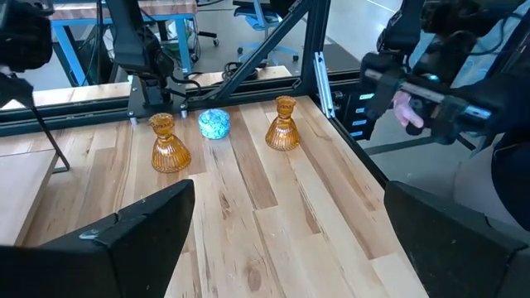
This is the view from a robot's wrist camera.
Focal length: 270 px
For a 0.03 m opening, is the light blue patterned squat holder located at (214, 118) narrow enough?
No.
